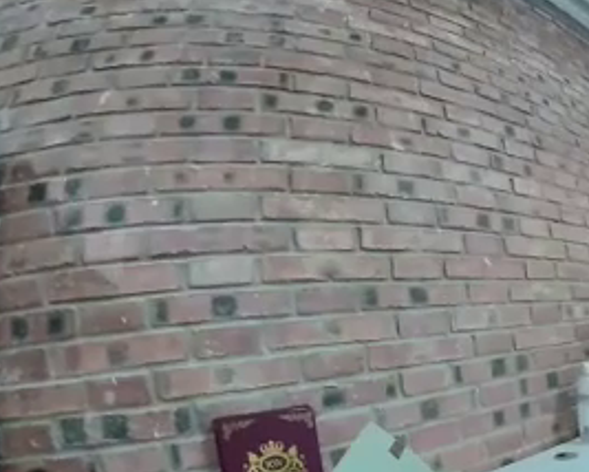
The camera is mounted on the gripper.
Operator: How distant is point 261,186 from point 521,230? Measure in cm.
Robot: 60.3 centimeters
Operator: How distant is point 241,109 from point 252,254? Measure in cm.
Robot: 29.8 centimeters
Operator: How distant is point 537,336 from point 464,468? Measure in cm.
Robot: 36.6 centimeters
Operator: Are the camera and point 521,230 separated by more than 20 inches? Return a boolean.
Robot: true
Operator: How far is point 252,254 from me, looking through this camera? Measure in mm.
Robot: 609 millimeters
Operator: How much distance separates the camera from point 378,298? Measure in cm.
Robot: 60.3 centimeters
